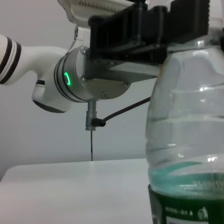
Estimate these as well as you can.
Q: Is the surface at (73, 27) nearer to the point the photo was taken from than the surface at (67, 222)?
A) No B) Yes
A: A
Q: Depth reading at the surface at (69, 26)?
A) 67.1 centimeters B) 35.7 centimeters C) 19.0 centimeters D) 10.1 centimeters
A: A
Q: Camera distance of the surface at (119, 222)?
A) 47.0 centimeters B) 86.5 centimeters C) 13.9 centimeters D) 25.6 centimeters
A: A
